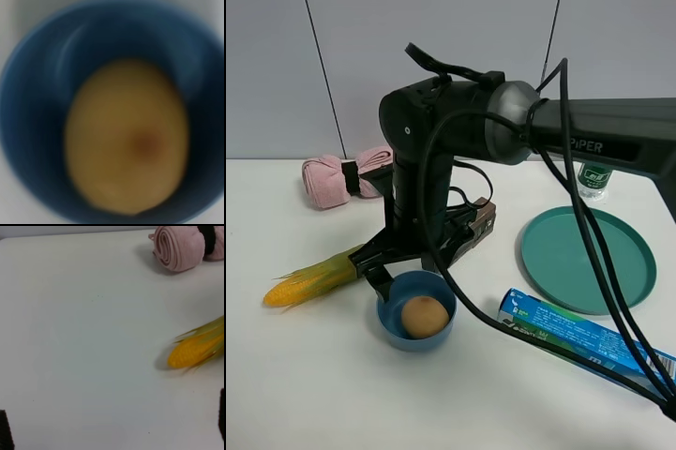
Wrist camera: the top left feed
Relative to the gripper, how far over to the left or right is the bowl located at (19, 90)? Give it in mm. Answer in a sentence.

Measured sideways from the fingers, the position of the bowl located at (19, 90) is 48 mm left.

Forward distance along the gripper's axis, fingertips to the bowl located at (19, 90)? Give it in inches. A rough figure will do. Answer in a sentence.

Along the tool axis, the bowl located at (19, 90) sits beyond the tool tip by 3 in.

